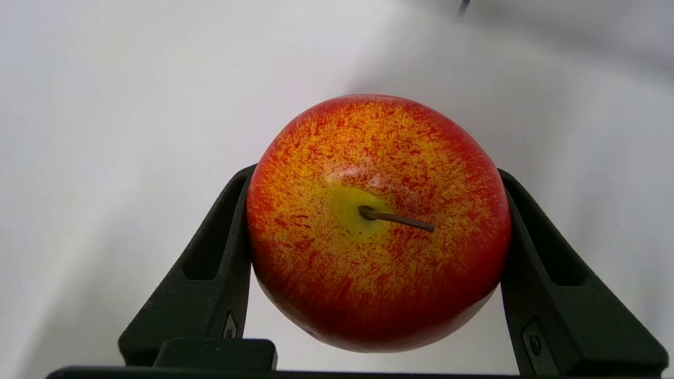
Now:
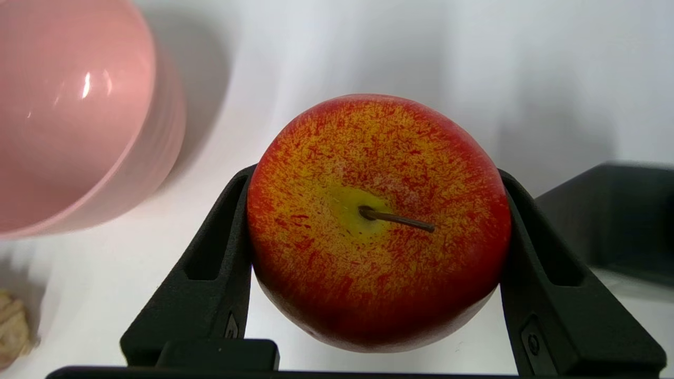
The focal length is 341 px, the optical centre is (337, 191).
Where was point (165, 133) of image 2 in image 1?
out of view
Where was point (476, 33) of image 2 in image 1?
[170, 162]
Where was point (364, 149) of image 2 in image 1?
moved
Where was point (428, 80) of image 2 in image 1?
[85, 207]
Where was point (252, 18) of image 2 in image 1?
out of view
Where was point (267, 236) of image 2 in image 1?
on the gripper
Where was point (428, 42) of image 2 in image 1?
[111, 158]
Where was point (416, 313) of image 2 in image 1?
on the gripper
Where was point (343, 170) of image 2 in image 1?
moved
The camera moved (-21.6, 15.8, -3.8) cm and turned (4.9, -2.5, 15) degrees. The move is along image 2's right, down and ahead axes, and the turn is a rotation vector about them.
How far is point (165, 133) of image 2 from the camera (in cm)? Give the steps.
Same point in image 1: out of view, so can't triangulate
Depth by eye: about 20.6 cm
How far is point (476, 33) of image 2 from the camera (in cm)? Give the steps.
Same point in image 1: (170, 162)
Lens distortion: small
Corrected for the turn = (170, 162) rotated by (-4.9, 2.5, -15) degrees = (190, 233)
Parallax in x = 190 - 476 = -286 px
Pixels from centre = 190 - 337 = -147 px
Depth = (focal length * move right - pixels from centre * move ahead) / parallax = (341 * (-21.6) - (-147) * (-3.8)) / (-286) = (-7365.6 - 558.6) / (-286) = -7924.2 / (-286) = 27.7 cm
